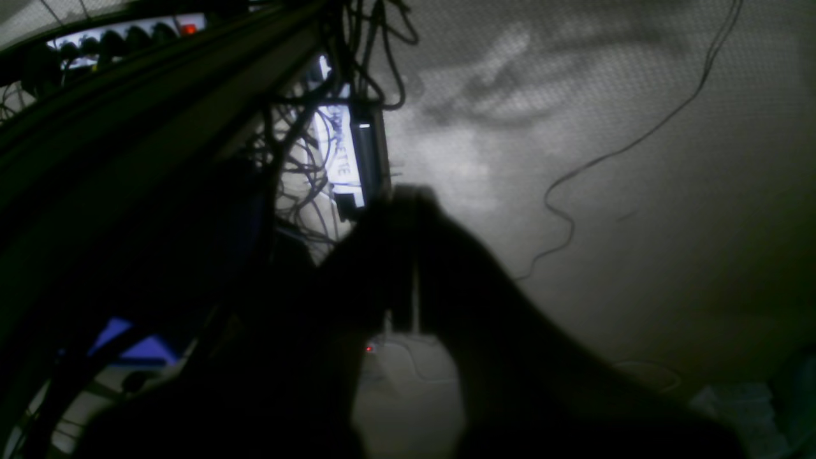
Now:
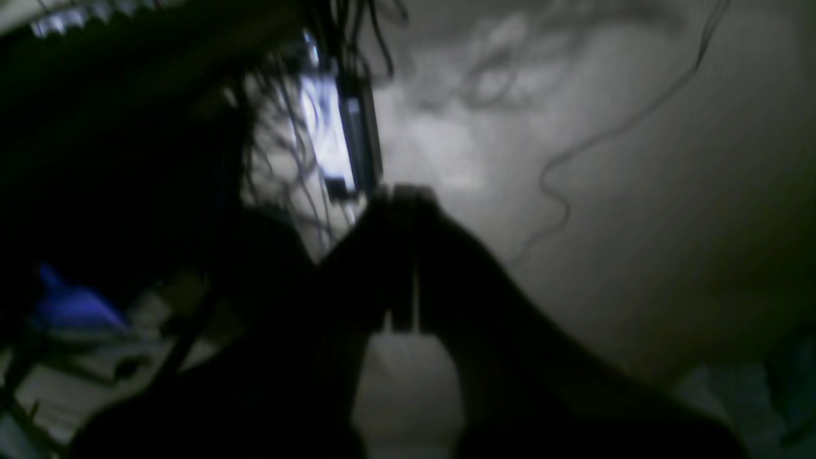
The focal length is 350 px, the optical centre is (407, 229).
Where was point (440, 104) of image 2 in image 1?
[449, 121]
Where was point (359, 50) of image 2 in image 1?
[369, 73]
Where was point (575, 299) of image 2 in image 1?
[581, 314]
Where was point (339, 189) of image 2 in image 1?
[348, 204]
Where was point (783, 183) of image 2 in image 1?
[789, 201]
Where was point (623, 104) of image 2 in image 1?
[629, 123]
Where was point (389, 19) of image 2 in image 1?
[400, 38]
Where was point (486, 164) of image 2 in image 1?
[492, 180]
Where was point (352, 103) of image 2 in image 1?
[362, 120]
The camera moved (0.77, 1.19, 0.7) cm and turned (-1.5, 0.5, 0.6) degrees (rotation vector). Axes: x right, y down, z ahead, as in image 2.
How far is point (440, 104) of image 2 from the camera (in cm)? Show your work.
Match in image 1: (449, 121)
Lens distortion: small
Corrected for the turn = (449, 121) rotated by (1.5, -0.5, -0.6) degrees = (445, 111)
Parallax in y = 111 - 104 = 7 px, too small to triangulate
Depth ~ 72.2 cm
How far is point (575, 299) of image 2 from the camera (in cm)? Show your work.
Match in image 1: (581, 314)
Lens distortion: small
Corrected for the turn = (581, 314) rotated by (1.5, -0.5, -0.6) degrees = (577, 302)
Parallax in y = 302 - 299 = 3 px, too small to triangulate
Depth ~ 108.2 cm
